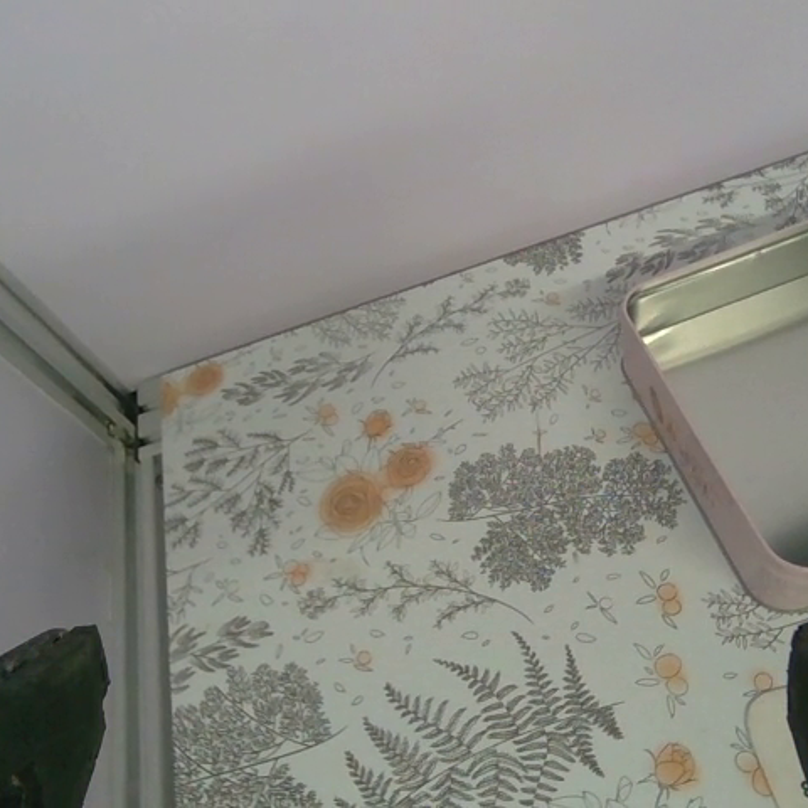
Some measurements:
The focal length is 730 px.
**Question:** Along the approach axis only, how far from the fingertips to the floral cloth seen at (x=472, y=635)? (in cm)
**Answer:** 22.3 cm

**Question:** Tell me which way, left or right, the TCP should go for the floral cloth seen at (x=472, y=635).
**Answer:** right

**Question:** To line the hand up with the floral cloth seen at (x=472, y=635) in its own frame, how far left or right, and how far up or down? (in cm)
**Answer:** right: 1.8 cm, down: 20.0 cm

